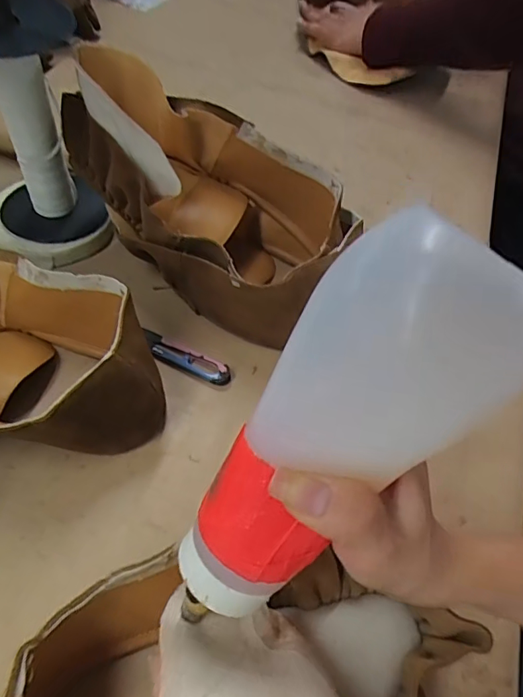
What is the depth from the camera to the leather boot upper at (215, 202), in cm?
42.4
